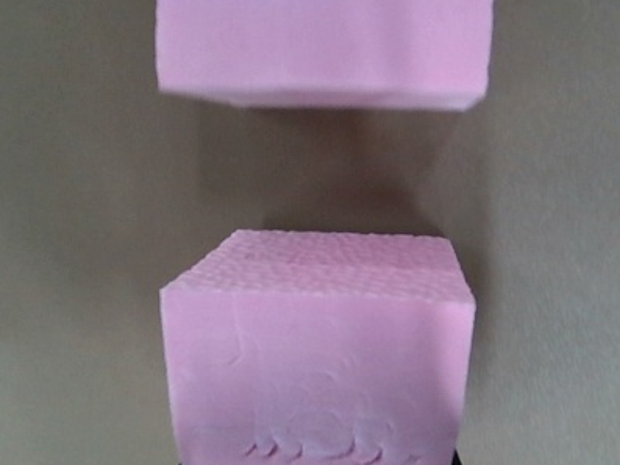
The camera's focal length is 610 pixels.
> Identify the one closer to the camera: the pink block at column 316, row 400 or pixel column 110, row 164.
The pink block at column 316, row 400
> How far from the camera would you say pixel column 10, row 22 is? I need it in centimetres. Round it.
18 centimetres
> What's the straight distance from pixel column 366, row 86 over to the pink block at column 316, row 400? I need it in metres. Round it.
0.06 metres
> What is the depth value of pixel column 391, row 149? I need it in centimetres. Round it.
17 centimetres
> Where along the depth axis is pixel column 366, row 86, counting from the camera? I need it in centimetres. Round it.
10 centimetres
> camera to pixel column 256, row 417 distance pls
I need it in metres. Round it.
0.12 metres
